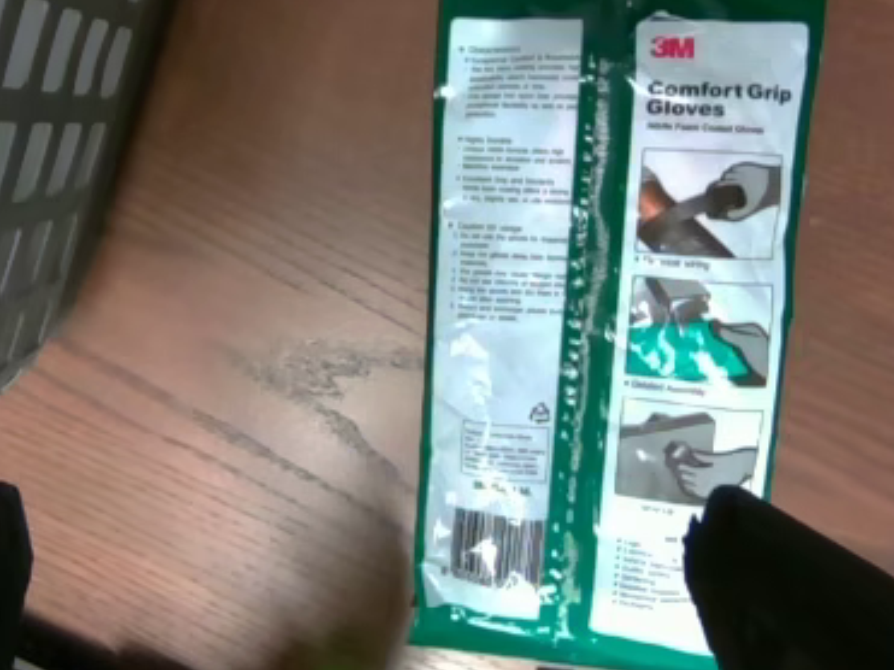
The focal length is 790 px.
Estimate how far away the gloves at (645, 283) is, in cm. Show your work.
Physical span ~ 13.0 cm
Edge pixels: (429, 273), (792, 291)
Apparent span = sqrt((792 - 429)**2 + (291 - 273)**2) = 363 px
Distance from the camera = focal length * physical span / apparent span = 790 * 13.0 / 363 = 28.3 cm
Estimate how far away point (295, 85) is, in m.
0.324
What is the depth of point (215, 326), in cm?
34.0
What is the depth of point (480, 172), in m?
0.305
